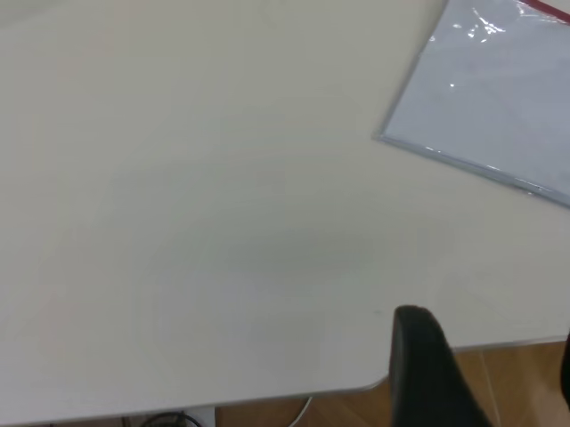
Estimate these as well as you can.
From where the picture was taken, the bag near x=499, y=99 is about 22.2 inches away.
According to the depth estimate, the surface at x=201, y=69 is 23.1 inches from the camera.
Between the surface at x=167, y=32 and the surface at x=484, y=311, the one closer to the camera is the surface at x=484, y=311.
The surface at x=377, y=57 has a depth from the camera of 23.3 inches.
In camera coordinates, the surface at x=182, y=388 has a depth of 17.5 inches.
